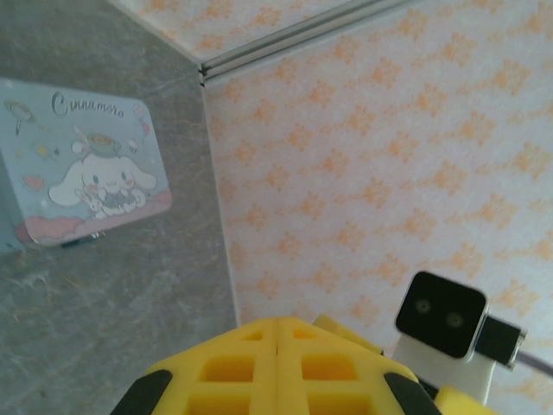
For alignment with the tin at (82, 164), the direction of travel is left.
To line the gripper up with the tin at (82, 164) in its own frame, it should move 17.2 cm to the left and 2.3 cm down.
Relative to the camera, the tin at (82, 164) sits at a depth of 29.8 cm.
